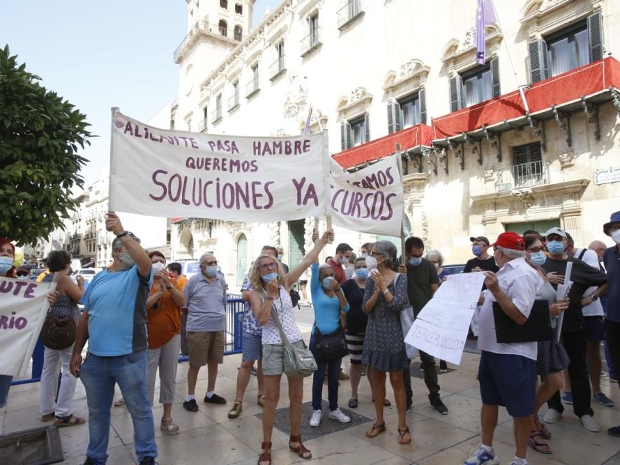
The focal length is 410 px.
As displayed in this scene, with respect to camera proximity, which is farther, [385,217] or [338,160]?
[338,160]

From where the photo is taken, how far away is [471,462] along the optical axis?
3289 mm

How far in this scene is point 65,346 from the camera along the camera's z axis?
440cm

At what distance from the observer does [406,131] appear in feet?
52.3

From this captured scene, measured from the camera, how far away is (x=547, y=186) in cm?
1212

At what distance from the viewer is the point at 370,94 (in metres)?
18.9

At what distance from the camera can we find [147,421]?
3.17 metres

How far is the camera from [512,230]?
1322cm

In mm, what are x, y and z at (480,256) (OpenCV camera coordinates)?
(2359, 339, 5662)

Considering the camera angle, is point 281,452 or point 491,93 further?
point 491,93

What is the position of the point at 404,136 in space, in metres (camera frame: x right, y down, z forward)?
(3.71, -3.73, 15.99)

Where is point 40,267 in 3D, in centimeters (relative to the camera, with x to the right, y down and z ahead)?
(-2112, 274, 3215)

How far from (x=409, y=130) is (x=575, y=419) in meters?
13.0

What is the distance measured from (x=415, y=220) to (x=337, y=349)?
12.7 m

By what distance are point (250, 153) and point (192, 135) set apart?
59cm

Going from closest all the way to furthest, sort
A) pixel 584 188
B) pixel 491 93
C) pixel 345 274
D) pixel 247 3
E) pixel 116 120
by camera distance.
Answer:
1. pixel 116 120
2. pixel 345 274
3. pixel 584 188
4. pixel 491 93
5. pixel 247 3

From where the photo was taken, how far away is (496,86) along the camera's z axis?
45.4 feet

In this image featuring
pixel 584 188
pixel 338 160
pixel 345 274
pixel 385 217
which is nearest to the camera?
pixel 385 217

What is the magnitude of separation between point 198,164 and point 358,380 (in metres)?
3.14

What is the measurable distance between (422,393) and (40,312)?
4.38 meters

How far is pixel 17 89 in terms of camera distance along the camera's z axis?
4485 millimetres

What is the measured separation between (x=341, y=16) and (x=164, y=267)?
67.1 ft

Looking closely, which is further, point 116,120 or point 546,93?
point 546,93
